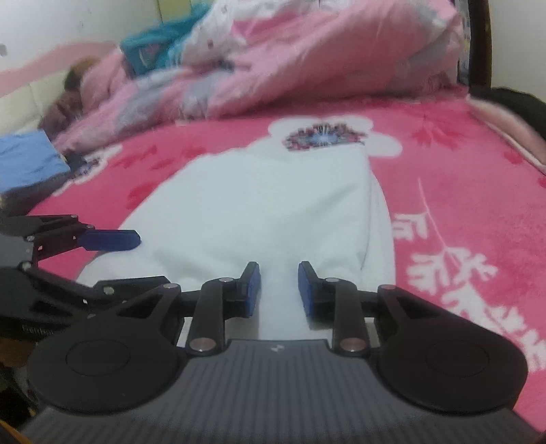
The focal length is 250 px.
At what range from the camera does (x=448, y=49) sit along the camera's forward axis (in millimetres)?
458

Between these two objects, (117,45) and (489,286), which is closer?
(489,286)

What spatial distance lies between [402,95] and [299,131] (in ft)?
1.139

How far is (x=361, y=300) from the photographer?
0.278ft

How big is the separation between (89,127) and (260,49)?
573 mm

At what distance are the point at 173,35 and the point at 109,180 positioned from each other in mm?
632

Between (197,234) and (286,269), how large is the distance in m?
0.074

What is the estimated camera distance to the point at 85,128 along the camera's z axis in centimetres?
60.6

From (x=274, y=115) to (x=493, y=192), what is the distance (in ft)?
1.501

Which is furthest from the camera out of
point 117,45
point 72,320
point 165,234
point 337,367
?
point 117,45

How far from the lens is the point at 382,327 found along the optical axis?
0.072m

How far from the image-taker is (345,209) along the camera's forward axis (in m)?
0.189

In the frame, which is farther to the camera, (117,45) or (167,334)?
(117,45)

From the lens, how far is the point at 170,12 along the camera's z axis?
5.485ft

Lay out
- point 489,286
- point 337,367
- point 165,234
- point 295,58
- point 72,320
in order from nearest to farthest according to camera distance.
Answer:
point 337,367 < point 72,320 < point 489,286 < point 165,234 < point 295,58

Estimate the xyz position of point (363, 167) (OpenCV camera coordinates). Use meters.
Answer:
(0.078, -0.038, 0.220)

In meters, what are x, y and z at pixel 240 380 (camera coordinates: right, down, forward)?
(-0.008, 0.035, 0.044)

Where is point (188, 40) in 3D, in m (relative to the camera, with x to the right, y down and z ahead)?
(-0.291, -0.561, 0.670)

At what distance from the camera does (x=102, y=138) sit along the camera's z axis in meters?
0.621

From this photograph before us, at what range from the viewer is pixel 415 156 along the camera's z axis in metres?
0.314

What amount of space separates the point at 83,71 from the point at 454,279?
144.5 cm

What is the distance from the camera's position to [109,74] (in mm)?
781

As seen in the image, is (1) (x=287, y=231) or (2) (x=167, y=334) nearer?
(2) (x=167, y=334)
